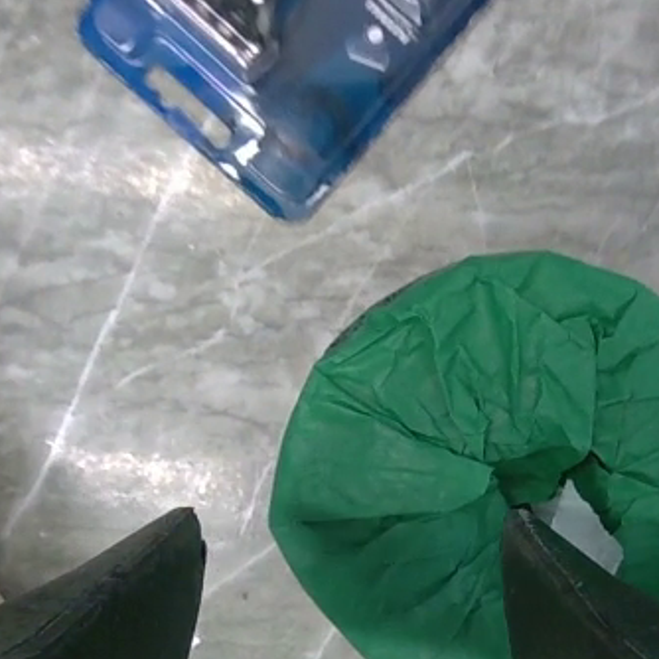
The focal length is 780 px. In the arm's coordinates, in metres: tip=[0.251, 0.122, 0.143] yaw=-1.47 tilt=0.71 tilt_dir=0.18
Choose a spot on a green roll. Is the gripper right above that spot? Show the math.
Green roll: at (512, 377)
Spot straight below the gripper: (357, 504)
Offset right in the picture ~ 0.032 m
Offset up in the picture ~ 0.027 m
Picture right, in the arm's axes = (cos(yaw), sin(yaw)) = (cos(-1.47), sin(-1.47)) = (0.101, -0.995)
Picture up, in the arm's axes = (-sin(yaw), cos(yaw)) = (0.995, 0.101)
Move = offset right * picture right + offset up * picture up = 0.032 * (0.101, -0.995) + 0.027 * (0.995, 0.101) = (0.030, -0.029) m
Goal = tip + move = (0.251, 0.122) + (0.030, -0.029) = (0.281, 0.093) m
Length of the move = sqrt(0.030**2 + (-0.029)**2) = 0.042 m
Lined up (within 0.02 m)? 0.042 >= 0.02, so no
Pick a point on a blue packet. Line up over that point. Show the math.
Blue packet: at (279, 68)
Spot straight below the gripper: (357, 504)
Offset right in the picture ~ -0.037 m
Offset up in the picture ~ 0.120 m
Picture right, in the arm's axes = (cos(yaw), sin(yaw)) = (cos(-1.47), sin(-1.47)) = (0.101, -0.995)
Picture up, in the arm's axes = (-sin(yaw), cos(yaw)) = (0.995, 0.101)
Move = offset right * picture right + offset up * picture up = -0.037 * (0.101, -0.995) + 0.120 * (0.995, 0.101) = (0.116, 0.049) m
Goal = tip + move = (0.251, 0.122) + (0.116, 0.049) = (0.367, 0.171) m
Length of the move = sqrt(0.116**2 + 0.049**2) = 0.126 m
Lined up already (within 0.02 m)? 0.126 >= 0.02, so no
